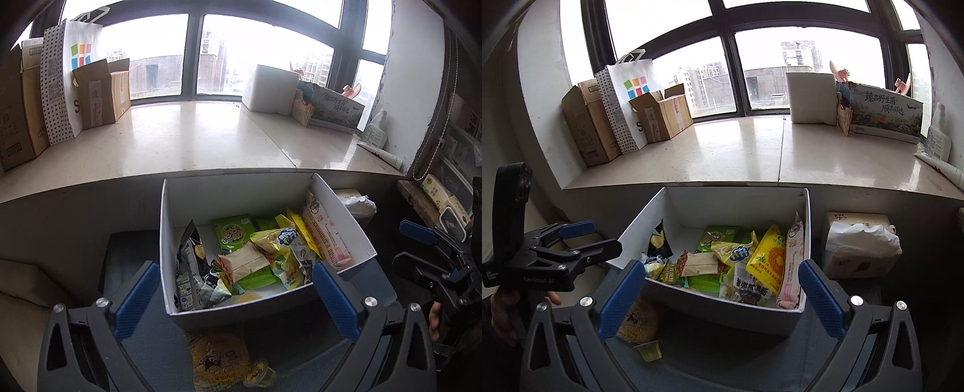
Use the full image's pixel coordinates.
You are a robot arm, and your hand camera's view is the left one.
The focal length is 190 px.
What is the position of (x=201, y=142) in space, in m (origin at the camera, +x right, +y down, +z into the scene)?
(-0.075, -0.136, 0.358)

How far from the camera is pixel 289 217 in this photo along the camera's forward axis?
1.156ft

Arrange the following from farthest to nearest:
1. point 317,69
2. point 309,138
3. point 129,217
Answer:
point 317,69, point 309,138, point 129,217

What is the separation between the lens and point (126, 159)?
285 mm

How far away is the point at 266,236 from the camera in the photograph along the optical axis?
0.984ft

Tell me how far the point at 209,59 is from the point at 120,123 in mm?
450

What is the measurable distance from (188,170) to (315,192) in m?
0.248

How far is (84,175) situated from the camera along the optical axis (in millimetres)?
241

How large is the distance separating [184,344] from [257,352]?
105mm

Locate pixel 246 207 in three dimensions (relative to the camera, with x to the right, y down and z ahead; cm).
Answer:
(1.7, -0.2, 36.2)

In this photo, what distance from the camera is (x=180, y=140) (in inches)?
14.01

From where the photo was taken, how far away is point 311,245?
0.292 meters

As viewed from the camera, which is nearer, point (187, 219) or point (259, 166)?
point (259, 166)

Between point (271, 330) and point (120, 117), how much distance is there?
2.268 ft

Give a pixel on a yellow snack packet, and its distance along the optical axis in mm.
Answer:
(216, 359), 181 mm

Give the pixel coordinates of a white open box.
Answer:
(164, 241)

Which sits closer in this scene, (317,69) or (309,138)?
(309,138)

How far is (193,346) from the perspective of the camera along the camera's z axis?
0.190 meters

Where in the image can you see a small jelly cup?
(259, 376)

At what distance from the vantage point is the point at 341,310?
69 mm
